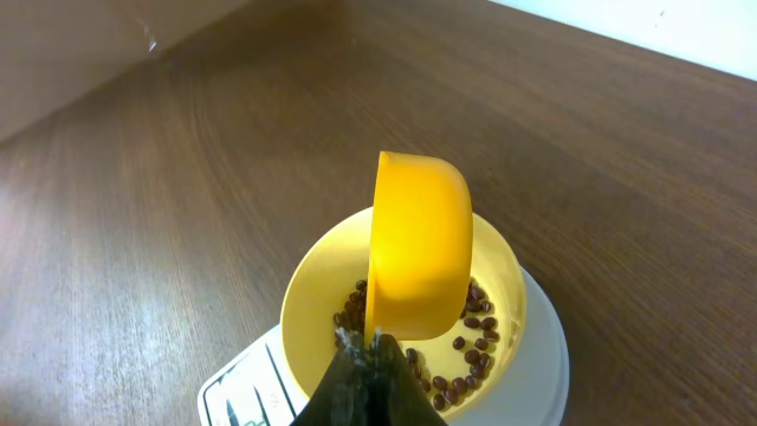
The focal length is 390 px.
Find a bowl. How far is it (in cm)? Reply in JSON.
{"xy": [332, 268], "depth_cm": 22.8}
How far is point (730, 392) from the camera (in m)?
0.193
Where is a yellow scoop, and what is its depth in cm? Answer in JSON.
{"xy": [421, 232], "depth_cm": 11.3}
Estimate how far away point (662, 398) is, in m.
0.199
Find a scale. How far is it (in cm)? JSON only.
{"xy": [251, 395], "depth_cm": 24.4}
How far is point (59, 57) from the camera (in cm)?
68.0
